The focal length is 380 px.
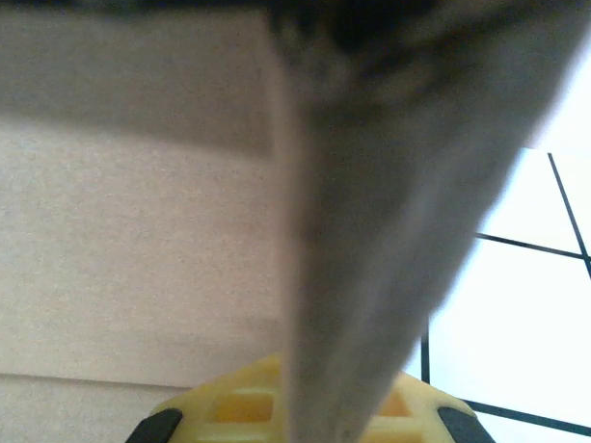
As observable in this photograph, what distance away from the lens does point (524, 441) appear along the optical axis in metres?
0.157

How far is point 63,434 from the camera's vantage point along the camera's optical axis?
0.466 feet

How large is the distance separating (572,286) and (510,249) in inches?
1.44

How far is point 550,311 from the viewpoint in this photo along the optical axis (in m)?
0.198

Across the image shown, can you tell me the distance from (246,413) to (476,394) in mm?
138

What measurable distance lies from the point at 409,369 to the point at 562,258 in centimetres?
12.5

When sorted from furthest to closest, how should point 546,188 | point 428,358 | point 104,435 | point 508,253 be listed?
point 546,188
point 508,253
point 428,358
point 104,435

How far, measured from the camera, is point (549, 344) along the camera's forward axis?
18.6cm

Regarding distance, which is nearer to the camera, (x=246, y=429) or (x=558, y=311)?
(x=246, y=429)

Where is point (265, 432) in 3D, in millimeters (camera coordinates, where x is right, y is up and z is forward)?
(-5, -32, 57)

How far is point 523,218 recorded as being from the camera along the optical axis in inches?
9.40

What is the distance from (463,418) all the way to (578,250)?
222 mm

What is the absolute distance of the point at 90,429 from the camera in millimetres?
144

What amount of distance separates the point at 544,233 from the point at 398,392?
0.215m

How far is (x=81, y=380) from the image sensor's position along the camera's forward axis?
0.502 ft

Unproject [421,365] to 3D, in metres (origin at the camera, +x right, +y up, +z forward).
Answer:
(0.058, -0.066, 0.173)

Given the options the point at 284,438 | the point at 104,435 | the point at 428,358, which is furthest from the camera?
the point at 428,358

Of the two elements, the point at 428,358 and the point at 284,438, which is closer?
the point at 284,438

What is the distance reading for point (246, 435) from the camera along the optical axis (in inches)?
2.26

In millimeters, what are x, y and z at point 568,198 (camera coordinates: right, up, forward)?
(185, 15, 254)

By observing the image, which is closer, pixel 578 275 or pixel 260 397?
pixel 260 397

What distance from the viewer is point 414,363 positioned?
0.173 m

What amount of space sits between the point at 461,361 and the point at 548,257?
95 millimetres
